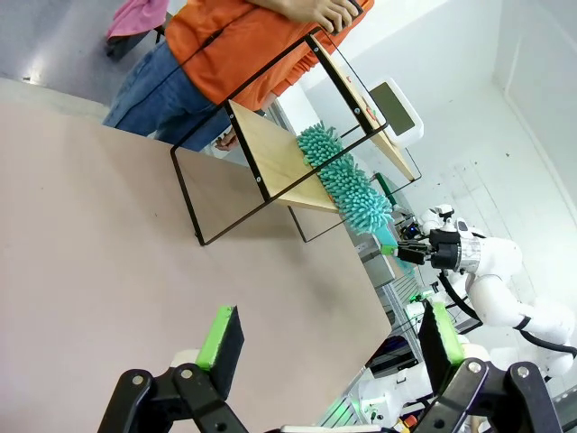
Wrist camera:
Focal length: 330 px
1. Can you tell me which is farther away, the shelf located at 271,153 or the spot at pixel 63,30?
the spot at pixel 63,30
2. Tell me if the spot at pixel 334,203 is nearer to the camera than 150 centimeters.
yes
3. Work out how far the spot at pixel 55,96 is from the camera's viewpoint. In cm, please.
132.2 centimeters
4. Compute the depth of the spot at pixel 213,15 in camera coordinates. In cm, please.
64.6 centimeters
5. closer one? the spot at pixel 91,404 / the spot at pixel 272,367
the spot at pixel 91,404
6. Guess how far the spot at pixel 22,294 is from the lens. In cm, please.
25.9 centimeters
